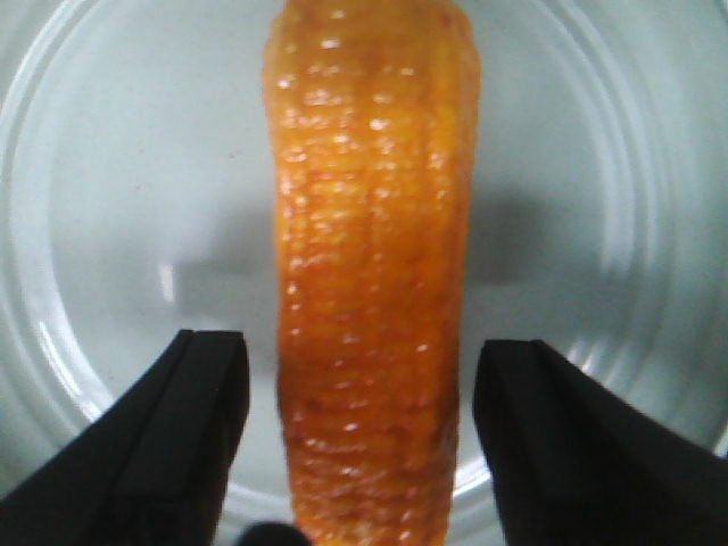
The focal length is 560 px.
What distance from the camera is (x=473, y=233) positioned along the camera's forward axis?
0.453ft

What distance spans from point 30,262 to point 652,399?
154mm

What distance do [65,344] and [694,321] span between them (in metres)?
0.15

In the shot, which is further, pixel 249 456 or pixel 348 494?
pixel 249 456

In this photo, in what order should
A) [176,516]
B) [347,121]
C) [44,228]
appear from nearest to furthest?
[176,516], [347,121], [44,228]

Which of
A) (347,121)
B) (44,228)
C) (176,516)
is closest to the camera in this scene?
(176,516)

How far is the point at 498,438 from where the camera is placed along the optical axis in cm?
9.8

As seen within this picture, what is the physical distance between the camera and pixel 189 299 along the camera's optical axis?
14.0cm

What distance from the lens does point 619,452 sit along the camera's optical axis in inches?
2.97

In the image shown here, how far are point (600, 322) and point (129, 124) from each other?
0.12m

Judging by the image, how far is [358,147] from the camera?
9.5 cm

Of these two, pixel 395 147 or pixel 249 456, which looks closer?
pixel 395 147

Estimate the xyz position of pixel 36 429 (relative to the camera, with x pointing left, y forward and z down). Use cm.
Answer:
(8.4, 14.5, 4.7)

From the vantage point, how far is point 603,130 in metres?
0.13

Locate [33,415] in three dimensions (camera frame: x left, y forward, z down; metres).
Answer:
(0.085, 0.144, 0.043)

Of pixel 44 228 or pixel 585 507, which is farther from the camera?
pixel 44 228

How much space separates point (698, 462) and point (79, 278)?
0.13m

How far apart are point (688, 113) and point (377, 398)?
0.09 metres

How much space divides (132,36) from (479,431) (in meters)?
0.12

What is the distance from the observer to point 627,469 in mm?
73

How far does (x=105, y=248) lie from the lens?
0.14 meters

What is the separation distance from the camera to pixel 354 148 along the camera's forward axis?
0.10 m

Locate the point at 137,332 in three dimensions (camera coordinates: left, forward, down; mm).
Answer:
(57, 141, 21)
